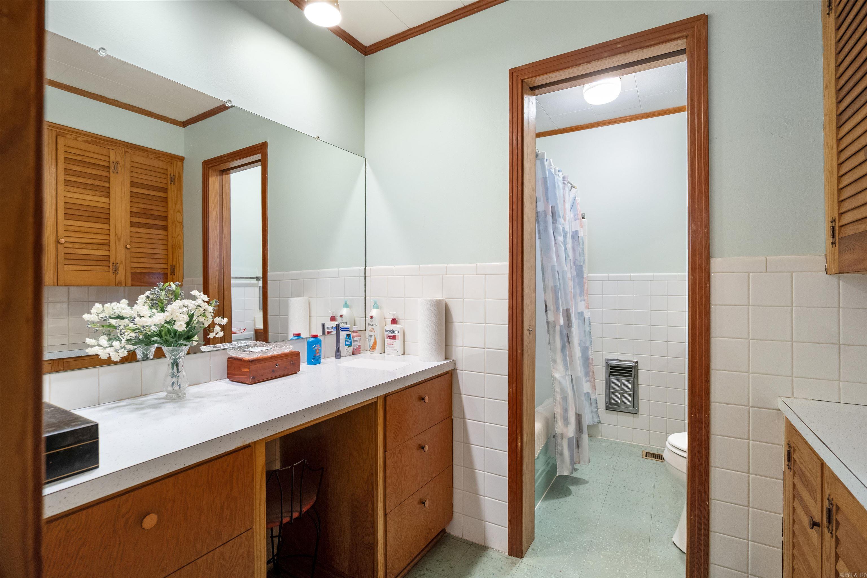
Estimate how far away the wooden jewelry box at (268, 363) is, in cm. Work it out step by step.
Opposite edges: (226, 372), (300, 355)
Actual size ~ 29.3 cm
Apparent size = sqrt((300 - 226)**2 + (372 - 355)**2) = 76 px
Focal length ~ 380 px
Depth = focal length * actual size / apparent size = 380 * 29.3 / 76 = 146.5 cm
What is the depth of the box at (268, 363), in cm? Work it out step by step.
Opposite edges: (227, 372), (300, 354)
Actual size ~ 29.0 cm
Apparent size = sqrt((300 - 227)**2 + (372 - 354)**2) = 75 px
Depth = focal length * actual size / apparent size = 380 * 29.0 / 75 = 146.9 cm
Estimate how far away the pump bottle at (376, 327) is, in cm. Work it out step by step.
Opposite edges: (375, 300), (375, 353)
Actual size ~ 27.5 cm
Apparent size = 353 - 300 = 53 px
Depth = focal length * actual size / apparent size = 380 * 27.5 / 53 = 197.2 cm
